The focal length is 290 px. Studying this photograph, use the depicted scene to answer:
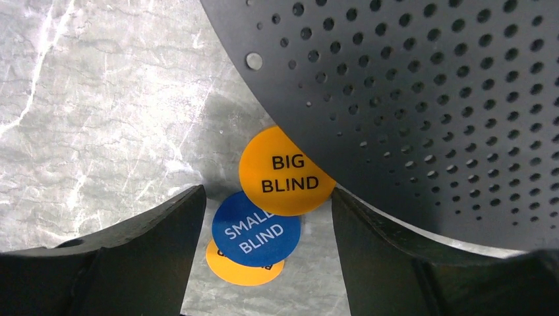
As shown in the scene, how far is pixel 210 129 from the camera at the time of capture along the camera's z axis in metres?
0.138

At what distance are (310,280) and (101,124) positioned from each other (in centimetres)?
15.1

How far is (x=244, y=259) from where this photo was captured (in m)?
0.163

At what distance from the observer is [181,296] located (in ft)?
0.383

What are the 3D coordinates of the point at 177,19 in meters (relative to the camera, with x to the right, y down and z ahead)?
(-0.041, -0.058, 0.116)

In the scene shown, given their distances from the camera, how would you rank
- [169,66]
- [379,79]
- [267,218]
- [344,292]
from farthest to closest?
[344,292], [267,218], [169,66], [379,79]

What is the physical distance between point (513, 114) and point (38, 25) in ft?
0.557

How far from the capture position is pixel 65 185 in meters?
0.156

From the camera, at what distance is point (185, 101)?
13.2cm

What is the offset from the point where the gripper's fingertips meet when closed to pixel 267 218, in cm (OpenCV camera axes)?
(0.0, 1.4, 0.5)

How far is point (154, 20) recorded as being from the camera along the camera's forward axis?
4.57 inches

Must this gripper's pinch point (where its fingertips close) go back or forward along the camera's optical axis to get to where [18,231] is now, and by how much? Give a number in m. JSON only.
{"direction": "forward", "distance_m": 0.024}

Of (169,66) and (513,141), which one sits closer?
(513,141)

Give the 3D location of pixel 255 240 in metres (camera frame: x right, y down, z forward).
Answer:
(-0.013, 0.045, 0.159)

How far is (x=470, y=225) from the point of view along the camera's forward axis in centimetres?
7.5

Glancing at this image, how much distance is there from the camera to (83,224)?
0.169m

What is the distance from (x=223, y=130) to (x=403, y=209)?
0.300 ft

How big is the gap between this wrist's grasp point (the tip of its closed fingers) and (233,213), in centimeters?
2.2

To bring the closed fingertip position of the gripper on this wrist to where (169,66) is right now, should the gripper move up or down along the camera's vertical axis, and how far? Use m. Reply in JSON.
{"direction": "up", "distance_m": 0.059}

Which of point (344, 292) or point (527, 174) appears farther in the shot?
point (344, 292)

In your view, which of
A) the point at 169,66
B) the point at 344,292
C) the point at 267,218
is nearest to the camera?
the point at 169,66

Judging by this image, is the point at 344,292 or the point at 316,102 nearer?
the point at 316,102

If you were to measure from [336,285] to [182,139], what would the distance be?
0.134 metres

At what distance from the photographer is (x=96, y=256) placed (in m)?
0.062

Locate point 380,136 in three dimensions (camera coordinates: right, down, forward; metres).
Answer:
(0.024, -0.005, 0.067)

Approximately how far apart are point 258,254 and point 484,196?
0.395 ft

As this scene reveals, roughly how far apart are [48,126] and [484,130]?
17.8 cm
